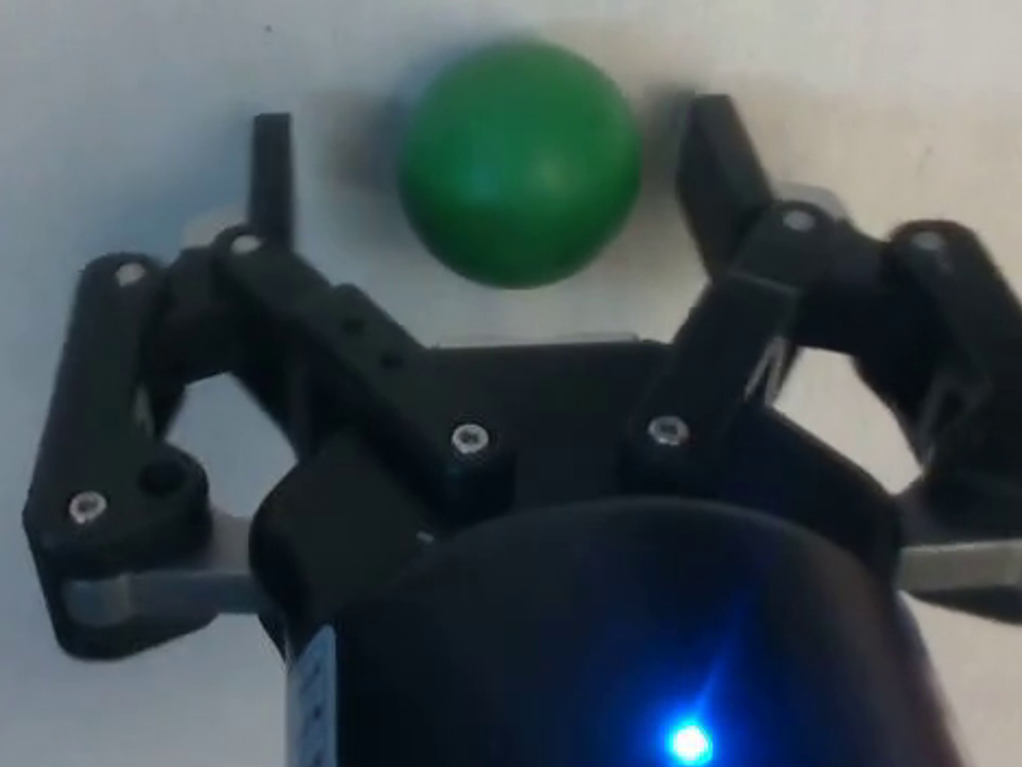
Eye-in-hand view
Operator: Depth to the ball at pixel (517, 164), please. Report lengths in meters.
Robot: It's about 0.22 m away.
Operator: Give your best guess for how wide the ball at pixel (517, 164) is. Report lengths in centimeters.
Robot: That'd be about 4 cm.
